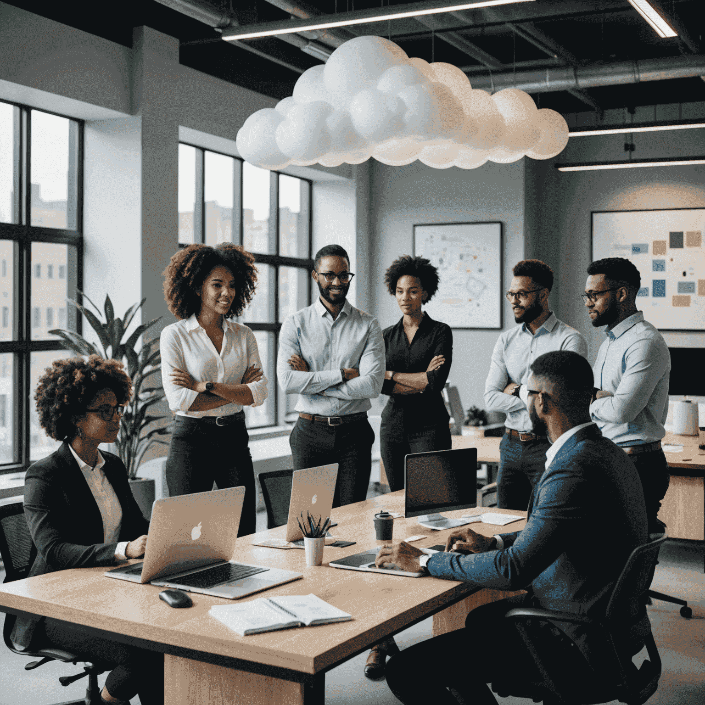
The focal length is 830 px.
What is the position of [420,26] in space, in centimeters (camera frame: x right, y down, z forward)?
(48, -228, 577)

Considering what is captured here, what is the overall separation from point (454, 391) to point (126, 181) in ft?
10.3

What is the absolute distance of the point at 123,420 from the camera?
4996 millimetres

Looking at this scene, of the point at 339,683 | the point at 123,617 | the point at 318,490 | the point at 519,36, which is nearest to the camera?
the point at 123,617

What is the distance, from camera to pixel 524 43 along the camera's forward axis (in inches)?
269

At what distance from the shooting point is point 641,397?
12.1ft

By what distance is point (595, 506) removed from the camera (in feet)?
7.09

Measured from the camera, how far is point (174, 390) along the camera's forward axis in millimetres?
3684

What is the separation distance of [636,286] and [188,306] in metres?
2.11

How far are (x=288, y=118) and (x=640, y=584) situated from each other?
2215mm

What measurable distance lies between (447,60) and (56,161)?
11.2 feet

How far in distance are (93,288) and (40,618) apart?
151 inches

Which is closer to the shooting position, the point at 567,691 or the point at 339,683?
the point at 567,691

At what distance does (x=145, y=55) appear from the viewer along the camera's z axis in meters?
5.58

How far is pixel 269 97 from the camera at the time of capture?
23.1ft

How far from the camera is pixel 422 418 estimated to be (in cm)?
423

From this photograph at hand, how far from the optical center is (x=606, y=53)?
6.93 m

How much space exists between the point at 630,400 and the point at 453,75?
1.62 metres

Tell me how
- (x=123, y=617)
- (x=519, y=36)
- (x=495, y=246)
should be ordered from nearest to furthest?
(x=123, y=617), (x=519, y=36), (x=495, y=246)

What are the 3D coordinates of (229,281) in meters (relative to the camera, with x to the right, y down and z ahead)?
(-0.58, -0.33, 3.86)

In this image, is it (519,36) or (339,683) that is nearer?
(339,683)

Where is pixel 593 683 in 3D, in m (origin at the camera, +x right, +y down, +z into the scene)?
(0.64, 0.88, 2.19)
